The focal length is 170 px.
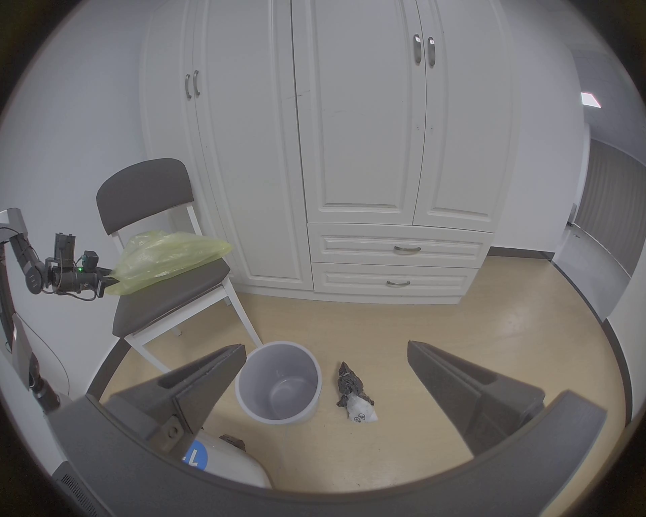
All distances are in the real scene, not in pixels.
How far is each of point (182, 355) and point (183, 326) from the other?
19.6 centimetres

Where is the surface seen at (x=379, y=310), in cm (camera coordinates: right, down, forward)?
(28.9, 26.1, 84.3)

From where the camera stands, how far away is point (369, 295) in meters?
0.85

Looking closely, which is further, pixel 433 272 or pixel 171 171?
pixel 433 272

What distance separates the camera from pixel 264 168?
56.1 centimetres

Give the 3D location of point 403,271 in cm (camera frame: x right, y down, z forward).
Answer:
(35.4, 5.3, 72.5)

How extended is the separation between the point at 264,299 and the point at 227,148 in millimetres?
759

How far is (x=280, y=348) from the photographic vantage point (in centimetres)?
47.7

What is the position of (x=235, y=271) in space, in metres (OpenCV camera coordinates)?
(-0.472, 0.065, 0.879)

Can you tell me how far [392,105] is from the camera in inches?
15.57

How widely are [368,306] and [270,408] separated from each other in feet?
2.09

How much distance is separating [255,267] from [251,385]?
1.791 ft

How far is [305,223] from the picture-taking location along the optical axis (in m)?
0.67

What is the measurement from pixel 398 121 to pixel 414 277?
619 millimetres

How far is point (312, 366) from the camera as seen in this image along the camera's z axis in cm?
44.9

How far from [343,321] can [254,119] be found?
2.946 feet

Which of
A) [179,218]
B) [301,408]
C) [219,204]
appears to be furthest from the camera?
[179,218]

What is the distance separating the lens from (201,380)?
0.161 ft

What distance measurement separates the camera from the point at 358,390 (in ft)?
1.54

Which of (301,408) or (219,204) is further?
(219,204)

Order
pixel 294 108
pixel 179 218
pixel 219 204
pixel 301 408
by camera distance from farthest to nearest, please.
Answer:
1. pixel 179 218
2. pixel 219 204
3. pixel 301 408
4. pixel 294 108

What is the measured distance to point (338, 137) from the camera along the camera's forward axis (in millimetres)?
478

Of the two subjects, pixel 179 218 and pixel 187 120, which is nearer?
pixel 187 120
